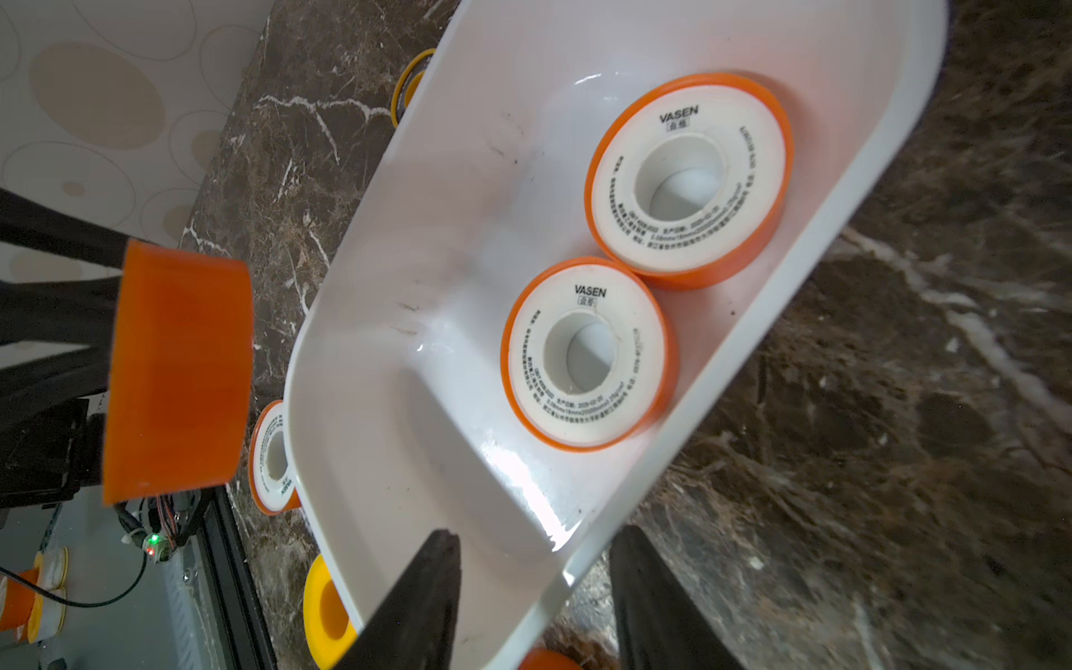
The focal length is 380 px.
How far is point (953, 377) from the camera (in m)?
0.113
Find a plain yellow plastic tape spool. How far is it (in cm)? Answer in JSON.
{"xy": [329, 629], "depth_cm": 20.9}
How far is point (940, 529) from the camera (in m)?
0.110
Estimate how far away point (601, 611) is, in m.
0.156
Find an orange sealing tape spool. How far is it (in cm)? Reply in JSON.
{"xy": [690, 168], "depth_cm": 15.0}
